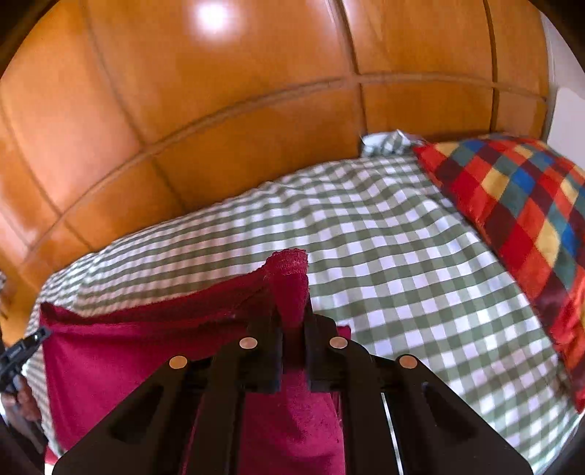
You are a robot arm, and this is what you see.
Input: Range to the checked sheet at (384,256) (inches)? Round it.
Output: 9 inches
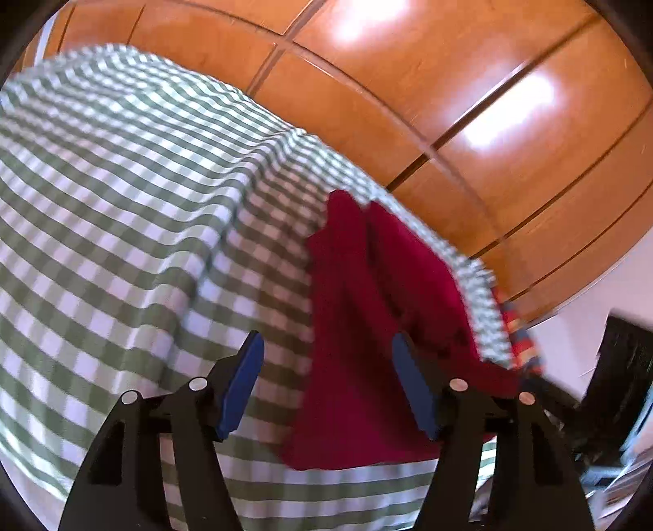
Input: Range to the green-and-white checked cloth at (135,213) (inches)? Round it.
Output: 6 inches
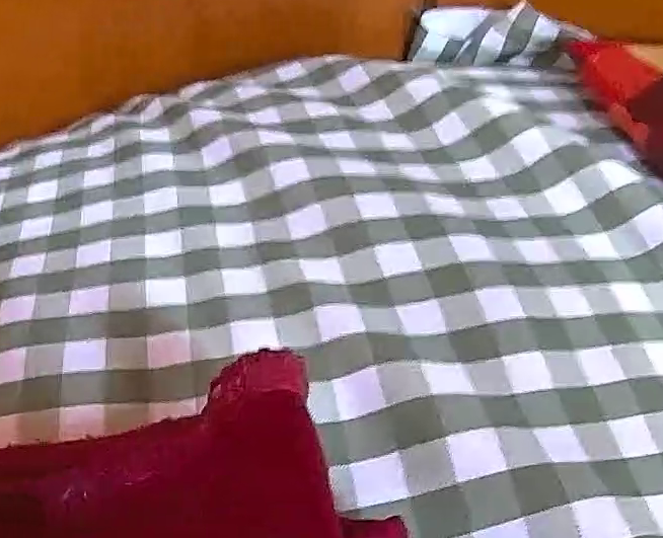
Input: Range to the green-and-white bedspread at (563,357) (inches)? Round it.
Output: 8 inches
